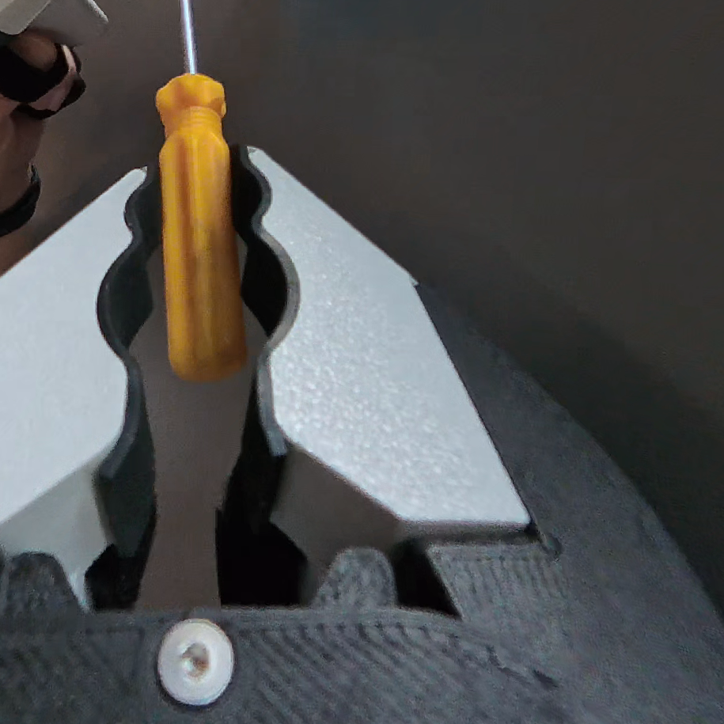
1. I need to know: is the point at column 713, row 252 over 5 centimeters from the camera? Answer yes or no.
Yes.
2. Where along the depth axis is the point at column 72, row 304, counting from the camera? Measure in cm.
8.5 centimeters, roughly.
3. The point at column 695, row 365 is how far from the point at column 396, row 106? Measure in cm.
Looks like 7.8 centimeters.
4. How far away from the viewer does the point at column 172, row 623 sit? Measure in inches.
Somewhere near 2.2 inches.
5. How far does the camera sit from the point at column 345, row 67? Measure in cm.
15.5 centimeters, roughly.
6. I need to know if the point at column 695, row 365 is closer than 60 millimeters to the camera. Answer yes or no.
No.
